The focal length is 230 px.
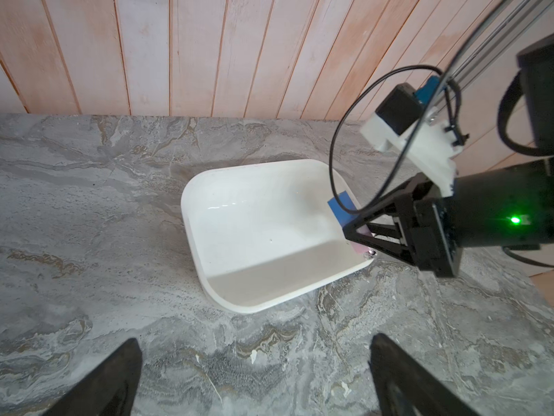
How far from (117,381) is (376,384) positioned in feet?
0.306

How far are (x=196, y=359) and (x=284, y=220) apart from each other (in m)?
0.206

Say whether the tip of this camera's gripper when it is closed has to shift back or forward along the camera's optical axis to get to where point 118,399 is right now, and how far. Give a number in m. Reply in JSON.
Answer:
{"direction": "back", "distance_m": 0.020}

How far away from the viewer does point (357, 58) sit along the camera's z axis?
1.577ft

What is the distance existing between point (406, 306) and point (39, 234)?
490 millimetres

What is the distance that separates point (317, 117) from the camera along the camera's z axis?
56.4 centimetres

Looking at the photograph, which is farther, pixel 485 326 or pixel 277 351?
pixel 485 326

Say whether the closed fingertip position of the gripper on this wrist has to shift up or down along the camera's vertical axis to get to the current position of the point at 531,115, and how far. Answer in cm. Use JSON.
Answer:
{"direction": "up", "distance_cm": 10.2}

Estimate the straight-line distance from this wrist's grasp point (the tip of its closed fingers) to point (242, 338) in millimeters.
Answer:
191

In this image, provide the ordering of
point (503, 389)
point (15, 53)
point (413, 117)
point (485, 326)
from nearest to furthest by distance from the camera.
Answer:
point (413, 117) → point (15, 53) → point (503, 389) → point (485, 326)

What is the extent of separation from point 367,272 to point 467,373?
18.2cm

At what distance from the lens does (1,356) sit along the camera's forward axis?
0.179m

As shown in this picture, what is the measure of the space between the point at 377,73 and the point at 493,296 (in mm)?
462

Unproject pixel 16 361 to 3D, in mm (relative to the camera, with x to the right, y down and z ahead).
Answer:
(-229, 126, 181)

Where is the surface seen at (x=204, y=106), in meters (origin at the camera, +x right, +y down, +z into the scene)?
(-0.135, -0.175, 0.422)

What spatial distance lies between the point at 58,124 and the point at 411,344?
0.577m

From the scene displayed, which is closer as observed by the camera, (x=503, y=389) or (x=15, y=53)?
(x=15, y=53)

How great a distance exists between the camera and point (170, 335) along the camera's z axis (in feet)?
0.770

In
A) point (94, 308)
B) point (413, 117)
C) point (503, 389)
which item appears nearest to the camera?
point (413, 117)

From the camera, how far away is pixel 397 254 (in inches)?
8.95

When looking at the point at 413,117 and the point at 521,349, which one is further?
the point at 521,349

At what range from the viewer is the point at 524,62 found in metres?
0.153

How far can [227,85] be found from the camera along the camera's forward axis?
1.343ft

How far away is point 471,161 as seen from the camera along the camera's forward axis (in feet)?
2.145

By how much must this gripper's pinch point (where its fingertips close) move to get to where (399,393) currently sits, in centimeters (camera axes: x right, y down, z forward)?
(4.9, 0.6, -1.4)

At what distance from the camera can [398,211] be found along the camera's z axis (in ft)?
0.688

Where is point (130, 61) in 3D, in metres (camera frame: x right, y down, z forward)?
(-0.212, -0.198, 0.321)
